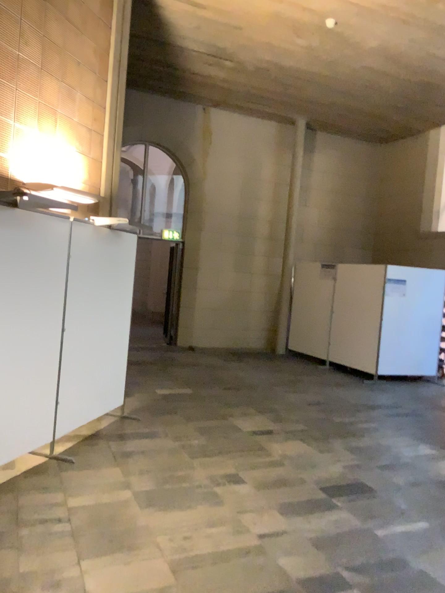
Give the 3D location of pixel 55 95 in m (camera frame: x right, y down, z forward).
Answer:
(-1.34, -1.58, 3.96)

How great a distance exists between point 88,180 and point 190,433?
2.62m

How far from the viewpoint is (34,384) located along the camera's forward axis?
364 cm

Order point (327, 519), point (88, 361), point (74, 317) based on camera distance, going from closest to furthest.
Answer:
point (327, 519) → point (74, 317) → point (88, 361)

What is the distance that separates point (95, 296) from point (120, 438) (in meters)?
1.35

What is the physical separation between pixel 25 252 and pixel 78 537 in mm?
1883

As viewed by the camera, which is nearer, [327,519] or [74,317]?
[327,519]

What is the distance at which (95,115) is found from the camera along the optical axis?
4559 millimetres

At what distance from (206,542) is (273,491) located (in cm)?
93

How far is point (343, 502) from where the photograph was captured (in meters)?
3.63

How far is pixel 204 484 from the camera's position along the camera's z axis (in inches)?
147

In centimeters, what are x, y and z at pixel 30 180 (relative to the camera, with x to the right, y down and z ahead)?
(-147, -84, 375)

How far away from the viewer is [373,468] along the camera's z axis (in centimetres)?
436

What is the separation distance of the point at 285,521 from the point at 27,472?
6.27 feet

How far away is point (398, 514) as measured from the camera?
139 inches

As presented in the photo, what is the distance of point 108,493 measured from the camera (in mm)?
3469

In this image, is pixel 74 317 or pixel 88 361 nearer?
pixel 74 317

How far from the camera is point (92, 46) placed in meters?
4.45

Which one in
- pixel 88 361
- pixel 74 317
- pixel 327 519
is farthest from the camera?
pixel 88 361

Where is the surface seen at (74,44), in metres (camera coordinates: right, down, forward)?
(-1.24, -2.08, 4.14)

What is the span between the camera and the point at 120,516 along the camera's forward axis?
3.16 m

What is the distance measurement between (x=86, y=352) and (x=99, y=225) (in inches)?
44.3
